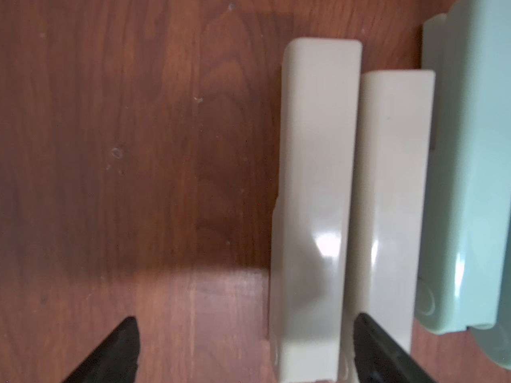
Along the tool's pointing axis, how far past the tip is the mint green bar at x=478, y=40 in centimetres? about 5.4cm
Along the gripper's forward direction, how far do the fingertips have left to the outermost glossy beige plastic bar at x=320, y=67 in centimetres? about 4.1cm
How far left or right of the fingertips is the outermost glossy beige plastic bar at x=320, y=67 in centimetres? 2.5cm to the right
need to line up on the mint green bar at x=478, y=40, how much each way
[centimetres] 9.0cm to the right; 8.1cm up
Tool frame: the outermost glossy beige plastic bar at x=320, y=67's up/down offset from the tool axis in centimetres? 7.4cm up
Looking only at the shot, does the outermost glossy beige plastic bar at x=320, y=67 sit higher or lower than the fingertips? higher
